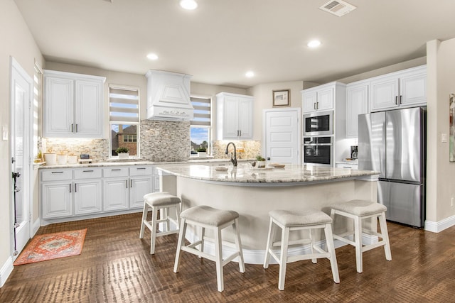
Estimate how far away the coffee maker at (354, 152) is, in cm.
527.7
